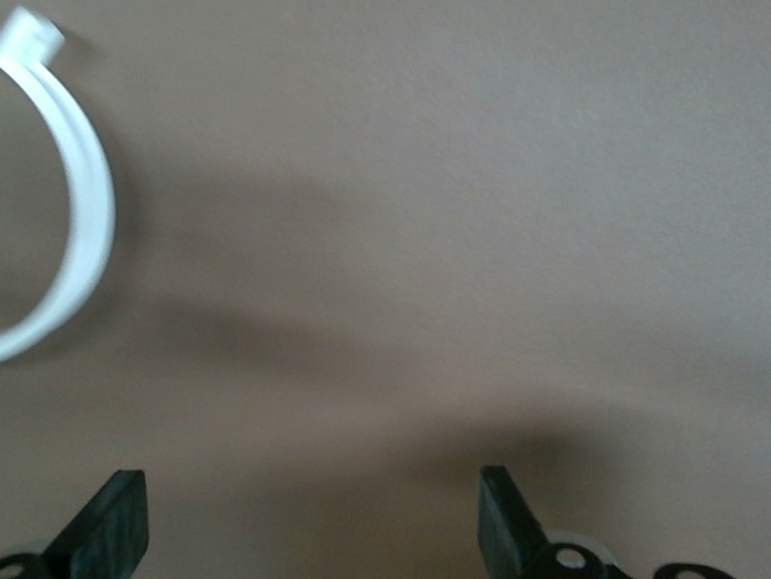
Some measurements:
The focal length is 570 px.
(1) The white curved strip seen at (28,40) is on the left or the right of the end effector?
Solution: Left.
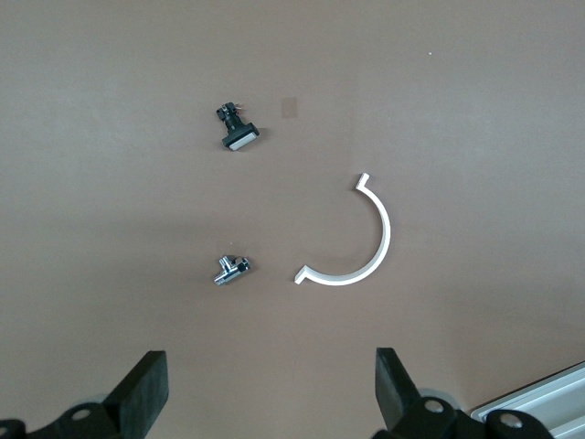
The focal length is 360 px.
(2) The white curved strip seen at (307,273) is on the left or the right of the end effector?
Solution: Right.
